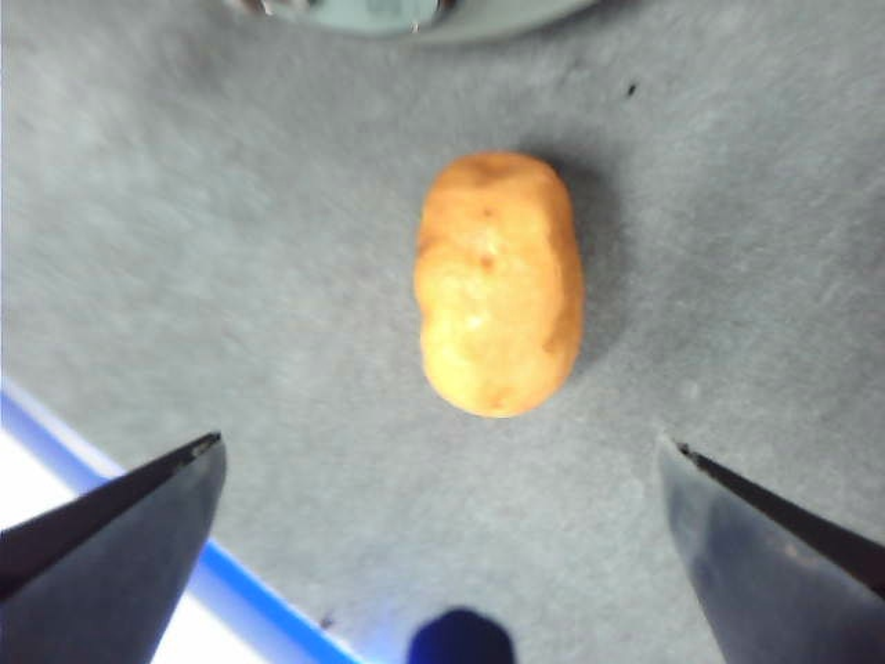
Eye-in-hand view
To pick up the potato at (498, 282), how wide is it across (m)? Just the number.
0.059

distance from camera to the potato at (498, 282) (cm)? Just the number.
19.8

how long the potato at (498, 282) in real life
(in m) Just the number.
0.092

